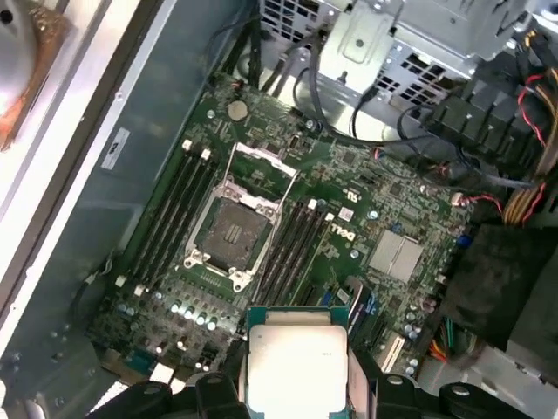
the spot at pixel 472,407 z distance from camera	3.8 inches
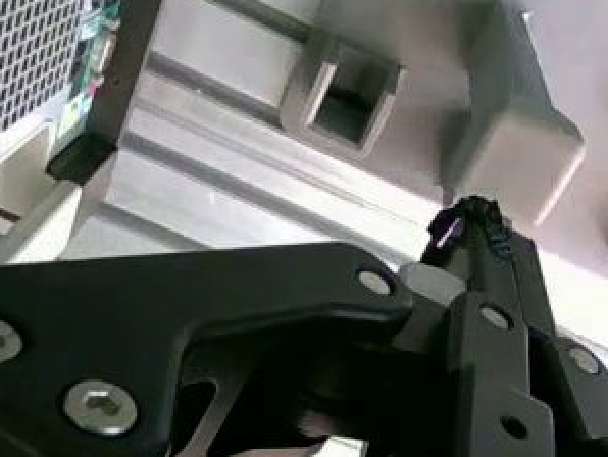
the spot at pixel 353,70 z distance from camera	13.5 inches
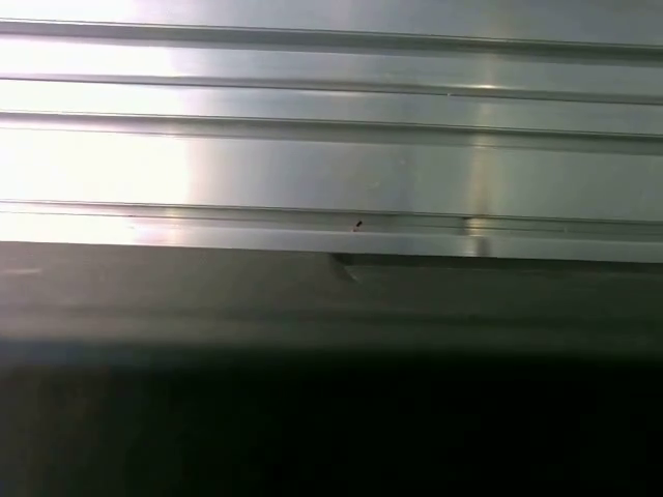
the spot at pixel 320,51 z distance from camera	7.3 inches
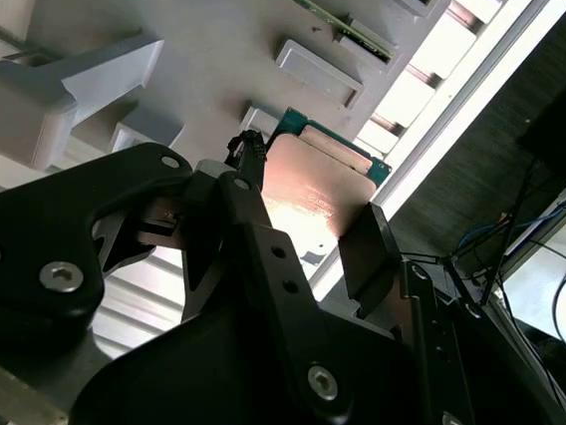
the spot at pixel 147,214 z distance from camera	4.1 inches
